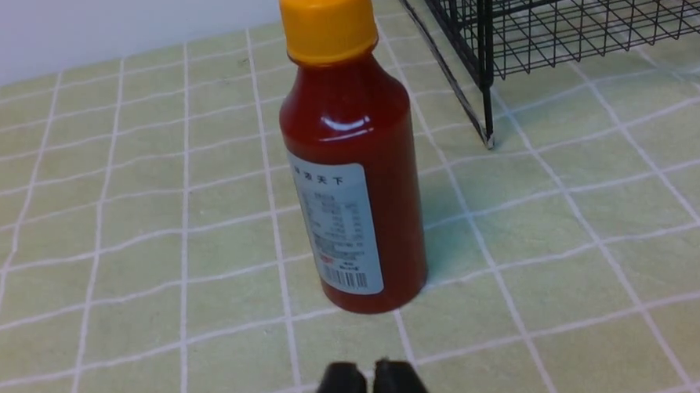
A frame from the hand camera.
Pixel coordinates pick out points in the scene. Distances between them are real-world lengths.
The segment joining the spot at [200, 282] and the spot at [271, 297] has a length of 4.0 cm.
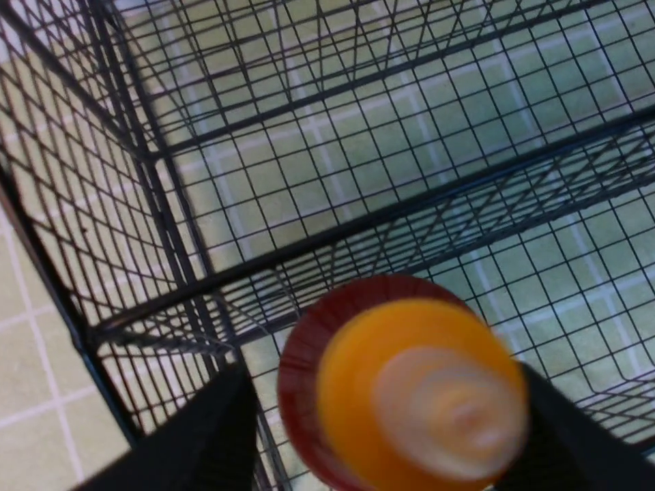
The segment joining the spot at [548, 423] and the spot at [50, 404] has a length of 23.5 cm.
